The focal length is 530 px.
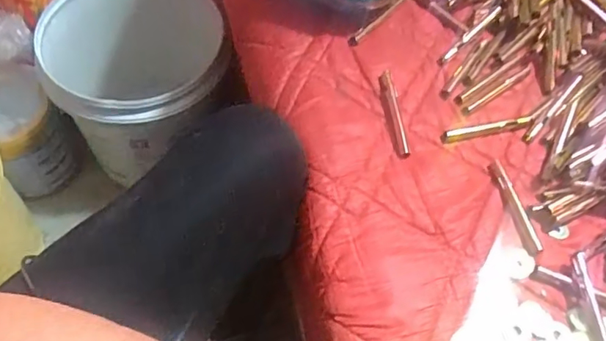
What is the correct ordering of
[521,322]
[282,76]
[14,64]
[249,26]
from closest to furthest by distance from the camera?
[521,322], [282,76], [249,26], [14,64]

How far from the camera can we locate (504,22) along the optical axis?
1.782 feet

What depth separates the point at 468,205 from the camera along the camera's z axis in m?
0.455

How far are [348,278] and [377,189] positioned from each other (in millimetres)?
83

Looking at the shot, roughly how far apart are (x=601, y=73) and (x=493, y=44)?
10.8 centimetres

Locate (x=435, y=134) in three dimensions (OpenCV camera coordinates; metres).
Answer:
(0.124, -0.034, 0.493)

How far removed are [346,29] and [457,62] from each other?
0.380ft

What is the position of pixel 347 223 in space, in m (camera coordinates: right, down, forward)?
(0.036, 0.044, 0.433)

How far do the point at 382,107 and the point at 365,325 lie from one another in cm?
20.3

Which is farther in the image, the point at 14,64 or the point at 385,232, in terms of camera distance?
the point at 14,64

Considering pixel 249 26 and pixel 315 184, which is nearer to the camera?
pixel 315 184

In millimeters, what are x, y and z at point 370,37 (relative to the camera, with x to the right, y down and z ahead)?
(68, -134, 536)

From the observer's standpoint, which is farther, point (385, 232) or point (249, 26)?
point (249, 26)

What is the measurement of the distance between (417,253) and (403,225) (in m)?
0.025

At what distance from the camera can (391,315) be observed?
39.7 cm

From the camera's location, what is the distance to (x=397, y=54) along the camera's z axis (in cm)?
53.0

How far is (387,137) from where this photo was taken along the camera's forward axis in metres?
0.482

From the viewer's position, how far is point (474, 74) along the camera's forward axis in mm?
524

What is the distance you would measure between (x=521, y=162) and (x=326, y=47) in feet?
0.704

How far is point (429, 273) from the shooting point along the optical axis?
41.9cm

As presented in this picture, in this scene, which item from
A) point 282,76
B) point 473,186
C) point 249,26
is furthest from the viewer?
point 249,26

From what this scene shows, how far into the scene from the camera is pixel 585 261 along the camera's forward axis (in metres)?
0.437

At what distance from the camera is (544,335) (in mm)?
403
